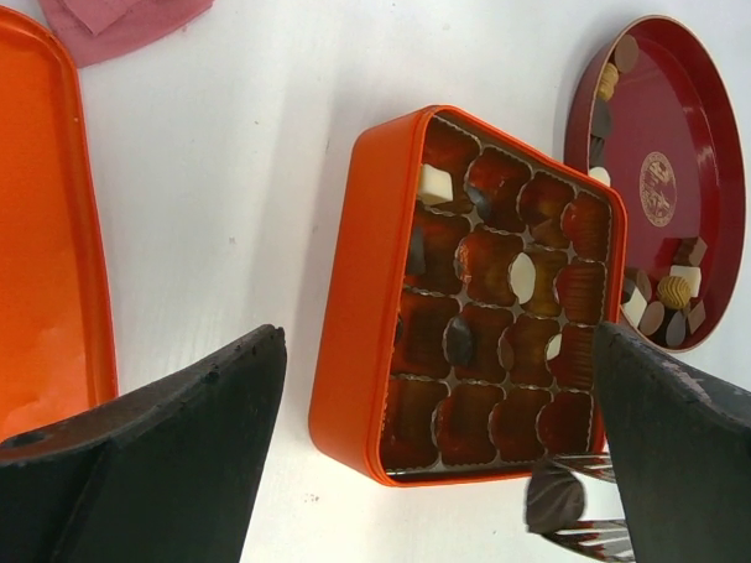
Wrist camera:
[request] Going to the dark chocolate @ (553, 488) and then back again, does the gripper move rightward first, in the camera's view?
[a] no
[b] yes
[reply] [b]
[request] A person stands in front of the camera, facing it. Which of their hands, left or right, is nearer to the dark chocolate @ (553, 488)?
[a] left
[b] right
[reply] [a]
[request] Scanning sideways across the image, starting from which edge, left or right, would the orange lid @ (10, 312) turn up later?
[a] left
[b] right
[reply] [b]
